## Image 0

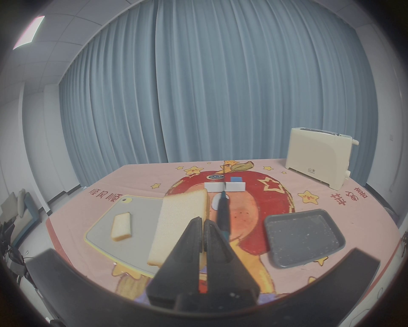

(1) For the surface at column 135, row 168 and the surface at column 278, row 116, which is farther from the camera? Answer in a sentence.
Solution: Looking at the surface at column 135, row 168 and the surface at column 278, row 116, the one further back is the surface at column 278, row 116.
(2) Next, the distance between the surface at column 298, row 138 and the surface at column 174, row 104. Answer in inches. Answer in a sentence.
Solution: Between the surface at column 298, row 138 and the surface at column 174, row 104, the distance is 39.0 inches.
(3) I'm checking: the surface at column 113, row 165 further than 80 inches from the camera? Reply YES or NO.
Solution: NO
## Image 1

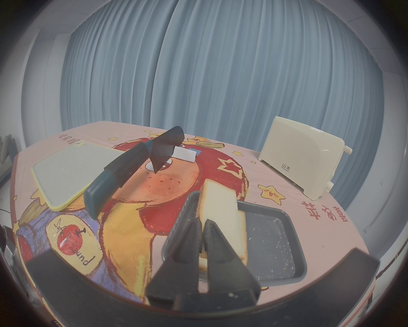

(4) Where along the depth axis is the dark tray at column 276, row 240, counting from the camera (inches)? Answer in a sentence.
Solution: The dark tray at column 276, row 240 sits 4.2 inches from the camera.
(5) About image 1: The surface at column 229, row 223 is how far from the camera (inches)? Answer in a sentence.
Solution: The estimated depth of the surface at column 229, row 223 from the camera is 3.7 inches.
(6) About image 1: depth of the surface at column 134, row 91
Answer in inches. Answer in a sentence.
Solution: The range from the camera to the surface at column 134, row 91 is 34.4 inches.
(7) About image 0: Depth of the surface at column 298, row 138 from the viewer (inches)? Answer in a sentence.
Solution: The surface at column 298, row 138 sits 12.0 inches from the camera.
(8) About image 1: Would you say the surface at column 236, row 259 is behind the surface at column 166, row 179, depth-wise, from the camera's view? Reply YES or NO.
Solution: NO
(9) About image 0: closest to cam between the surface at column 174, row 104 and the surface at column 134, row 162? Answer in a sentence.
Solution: Weighing the surface at column 174, row 104 against the surface at column 134, row 162 for camera distance, the nearer is the surface at column 174, row 104.
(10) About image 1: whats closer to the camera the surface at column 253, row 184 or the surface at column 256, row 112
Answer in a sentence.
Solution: Of the surface at column 253, row 184 and the surface at column 256, row 112, the one in front from the camera's view is the surface at column 253, row 184.
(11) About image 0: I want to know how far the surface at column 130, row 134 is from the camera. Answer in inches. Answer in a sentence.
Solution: By my estimate, the surface at column 130, row 134 is 44.1 inches from the camera.
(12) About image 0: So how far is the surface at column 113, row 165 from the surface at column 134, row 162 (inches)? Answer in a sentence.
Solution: As the crow flies, the surface at column 113, row 165 to the surface at column 134, row 162 is 18.9 inches.
